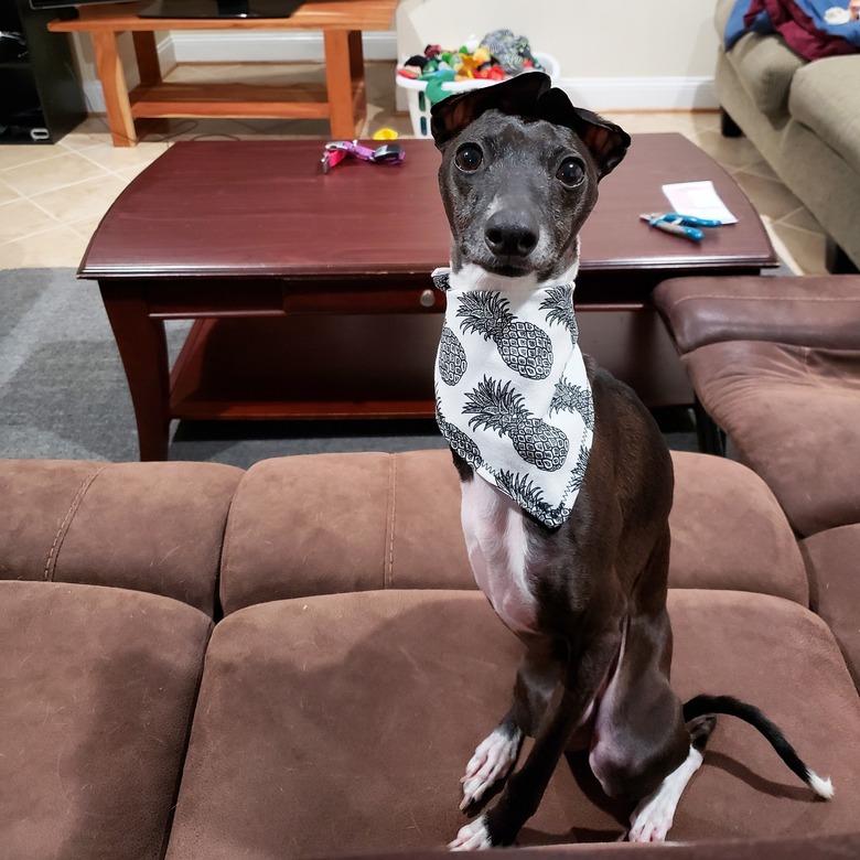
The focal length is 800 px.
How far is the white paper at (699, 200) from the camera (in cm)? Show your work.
Edges: (662, 186), (737, 222)
Actual span ~ 20.9 cm
Span in the image = sqrt((737 - 662)**2 + (222 - 186)**2) = 83 px
Distance from the camera = focal length * actual span / span in the image = 800 * 20.9 / 83 = 201.4 cm
